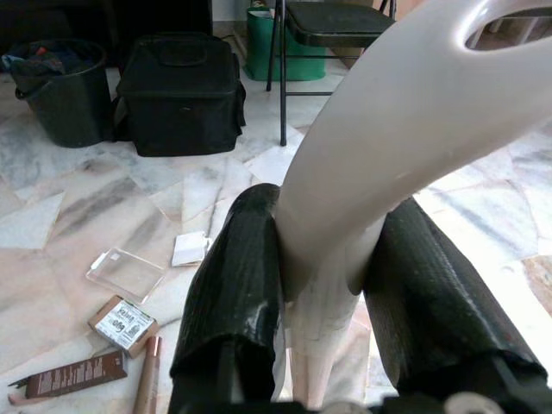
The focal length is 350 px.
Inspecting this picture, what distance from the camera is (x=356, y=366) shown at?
0.741m

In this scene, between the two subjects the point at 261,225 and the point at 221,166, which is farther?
the point at 221,166

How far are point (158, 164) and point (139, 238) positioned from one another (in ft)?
0.989

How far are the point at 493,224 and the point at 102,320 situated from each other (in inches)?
43.84

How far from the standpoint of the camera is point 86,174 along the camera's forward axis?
107.1 centimetres

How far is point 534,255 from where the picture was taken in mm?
1009

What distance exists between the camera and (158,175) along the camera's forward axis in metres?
1.095

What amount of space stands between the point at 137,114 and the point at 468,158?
3.579 ft

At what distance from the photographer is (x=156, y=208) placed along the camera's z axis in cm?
100.2

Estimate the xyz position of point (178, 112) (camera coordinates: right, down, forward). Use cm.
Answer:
(-29.3, -26.9, 104.5)

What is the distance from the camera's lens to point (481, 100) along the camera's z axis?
0.070 metres

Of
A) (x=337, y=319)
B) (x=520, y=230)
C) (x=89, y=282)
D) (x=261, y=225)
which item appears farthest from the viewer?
(x=520, y=230)

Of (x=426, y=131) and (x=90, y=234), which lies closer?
(x=426, y=131)

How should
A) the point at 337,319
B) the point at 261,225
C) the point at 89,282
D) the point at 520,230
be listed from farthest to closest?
the point at 520,230, the point at 89,282, the point at 337,319, the point at 261,225

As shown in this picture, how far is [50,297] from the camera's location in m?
0.800

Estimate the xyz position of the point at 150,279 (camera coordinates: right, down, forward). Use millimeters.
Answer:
(-305, 186, 847)

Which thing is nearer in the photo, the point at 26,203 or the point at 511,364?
the point at 511,364

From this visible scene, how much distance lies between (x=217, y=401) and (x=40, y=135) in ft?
4.555

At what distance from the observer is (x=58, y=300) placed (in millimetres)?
797

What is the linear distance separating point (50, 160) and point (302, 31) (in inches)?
34.58

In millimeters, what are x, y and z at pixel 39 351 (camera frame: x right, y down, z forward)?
(-490, 309, 722)

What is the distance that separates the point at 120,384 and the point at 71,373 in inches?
3.64

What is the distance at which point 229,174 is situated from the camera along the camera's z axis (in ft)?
3.697
